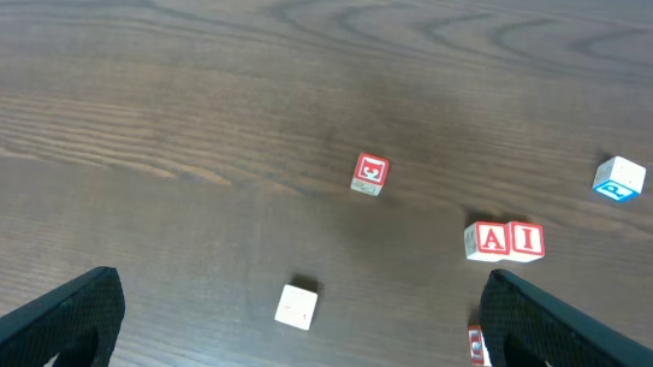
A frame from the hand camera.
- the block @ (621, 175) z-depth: 15.3 in.
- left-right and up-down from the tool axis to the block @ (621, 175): Right by 12.8 in and down by 4.8 in.
